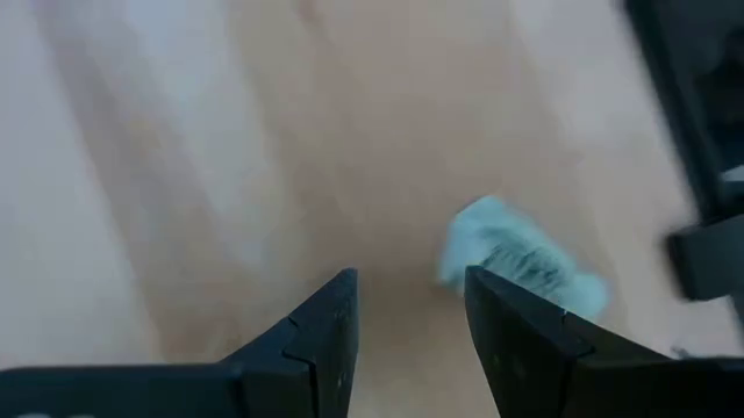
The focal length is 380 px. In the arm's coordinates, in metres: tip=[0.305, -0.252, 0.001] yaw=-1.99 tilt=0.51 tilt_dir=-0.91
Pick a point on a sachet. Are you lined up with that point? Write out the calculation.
Sachet: at (519, 258)
Going straight down, the gripper lands at: (402, 276)
Error right in the image ≈ 0.039 m
Error up in the image ≈ 0.004 m
Image right, in the arm's axes = (cos(yaw), sin(yaw)) = (cos(-1.99), sin(-1.99)) = (-0.407, -0.913)
Image up, in the arm's axes = (-sin(yaw), cos(yaw)) = (0.913, -0.407)
Move = error right × image right + error up × image up = 0.039 × (-0.407, -0.913) + 0.004 × (0.913, -0.407) = (-0.012, -0.037) m
Goal = tip + move = (0.305, -0.252) + (-0.012, -0.037) = (0.293, -0.289) m
Distance to move = √((-0.012)² + (-0.037)²) = 0.039 m
Lined up (within 0.02 m)? 0.039 ≥ 0.02, so no
